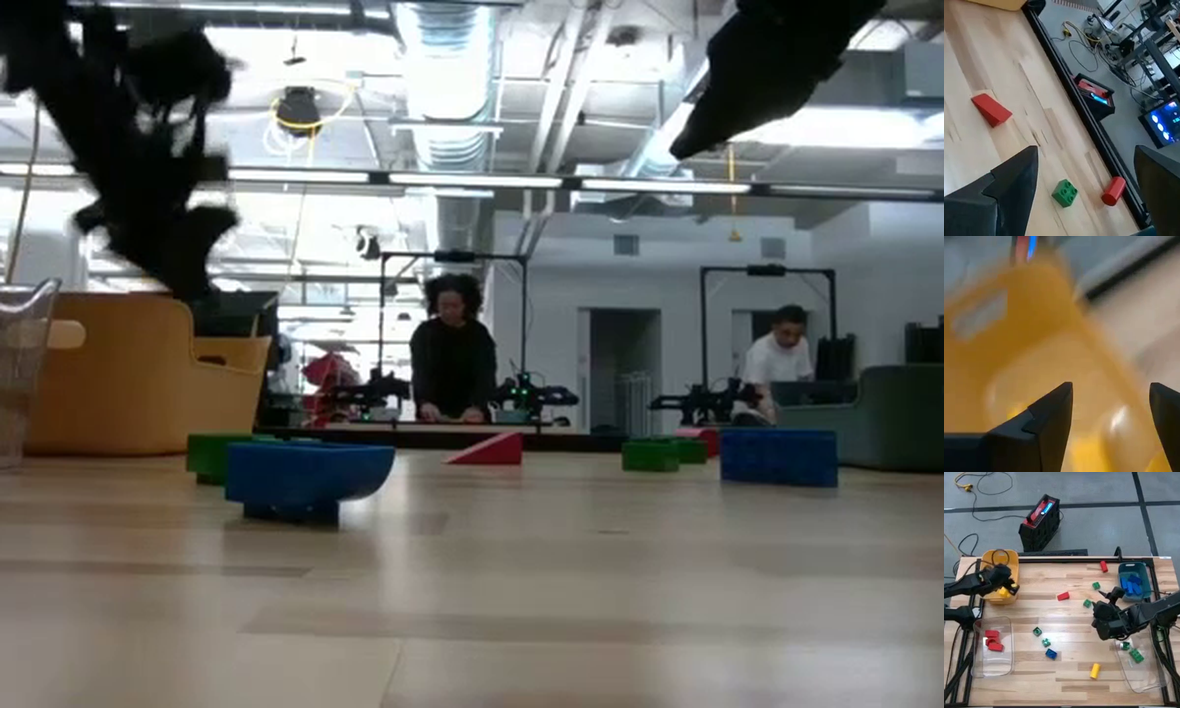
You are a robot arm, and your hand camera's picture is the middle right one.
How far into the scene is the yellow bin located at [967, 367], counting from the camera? 0.267 m.
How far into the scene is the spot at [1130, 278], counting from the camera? 0.292 m.
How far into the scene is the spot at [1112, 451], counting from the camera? 0.212 m.
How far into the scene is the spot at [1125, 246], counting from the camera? 0.309 m.
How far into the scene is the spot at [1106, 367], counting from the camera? 0.250 m.
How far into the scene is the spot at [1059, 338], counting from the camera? 0.287 m.
